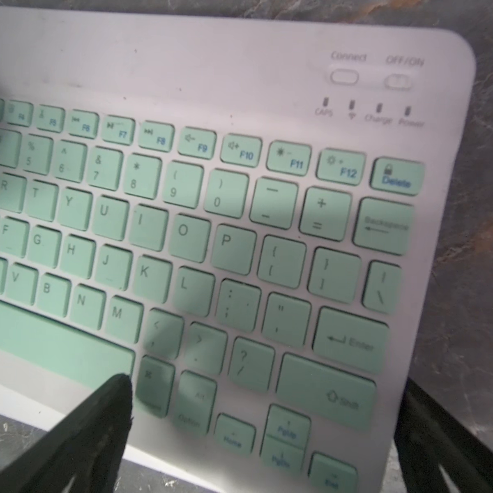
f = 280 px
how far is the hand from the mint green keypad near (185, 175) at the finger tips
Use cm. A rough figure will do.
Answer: ~8 cm
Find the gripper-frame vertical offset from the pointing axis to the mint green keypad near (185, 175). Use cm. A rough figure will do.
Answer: up by 6 cm
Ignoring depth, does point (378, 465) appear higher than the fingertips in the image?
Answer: no
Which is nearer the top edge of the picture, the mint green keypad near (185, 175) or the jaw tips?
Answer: the mint green keypad near (185, 175)
